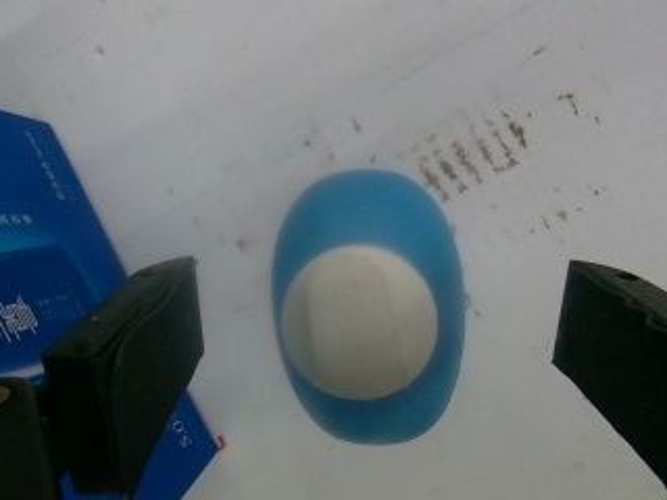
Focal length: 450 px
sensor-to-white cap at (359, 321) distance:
87 mm
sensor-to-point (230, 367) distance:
298 mm
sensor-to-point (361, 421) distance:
111 mm
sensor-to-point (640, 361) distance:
75 mm
